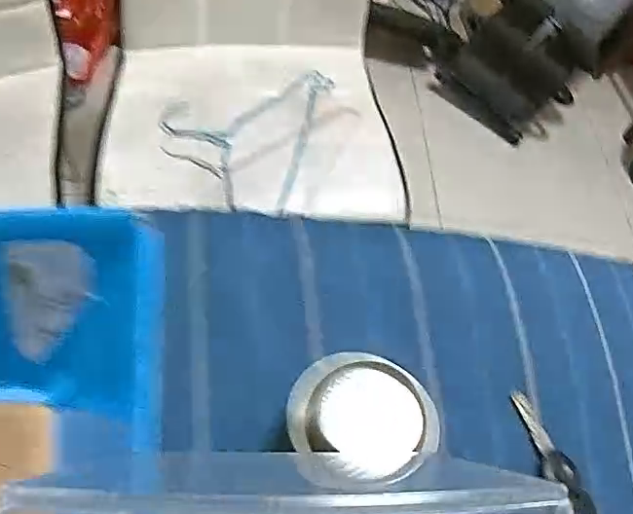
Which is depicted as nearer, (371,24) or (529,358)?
(529,358)

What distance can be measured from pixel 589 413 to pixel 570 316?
0.070 metres

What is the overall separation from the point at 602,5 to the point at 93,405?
166.3cm

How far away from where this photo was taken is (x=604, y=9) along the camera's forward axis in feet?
4.665

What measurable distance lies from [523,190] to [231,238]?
129.4cm

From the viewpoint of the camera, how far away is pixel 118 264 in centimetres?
24.5

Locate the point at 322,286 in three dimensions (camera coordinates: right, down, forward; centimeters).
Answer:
(0.4, 1.8, 36.9)

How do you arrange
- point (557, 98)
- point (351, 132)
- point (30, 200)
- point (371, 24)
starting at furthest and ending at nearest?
point (371, 24), point (557, 98), point (351, 132), point (30, 200)

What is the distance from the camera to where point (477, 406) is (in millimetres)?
342

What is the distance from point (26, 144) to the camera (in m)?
0.806

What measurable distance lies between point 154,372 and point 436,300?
218 mm

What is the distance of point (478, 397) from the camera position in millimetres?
346

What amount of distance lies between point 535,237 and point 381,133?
703 mm

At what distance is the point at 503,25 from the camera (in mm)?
1483

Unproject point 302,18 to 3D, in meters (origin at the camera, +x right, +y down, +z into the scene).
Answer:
(-0.018, -0.408, 0.954)

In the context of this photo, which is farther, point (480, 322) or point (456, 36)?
point (456, 36)

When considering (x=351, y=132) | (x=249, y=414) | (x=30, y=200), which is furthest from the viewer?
(x=351, y=132)

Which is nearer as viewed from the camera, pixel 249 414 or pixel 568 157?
pixel 249 414

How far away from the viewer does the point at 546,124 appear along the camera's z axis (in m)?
1.703

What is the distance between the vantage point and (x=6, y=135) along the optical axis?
2.680ft

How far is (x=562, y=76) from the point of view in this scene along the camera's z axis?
1.458 metres

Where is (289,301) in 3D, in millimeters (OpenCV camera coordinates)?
(-16, 27, 359)

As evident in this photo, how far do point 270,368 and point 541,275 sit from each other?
0.207 meters
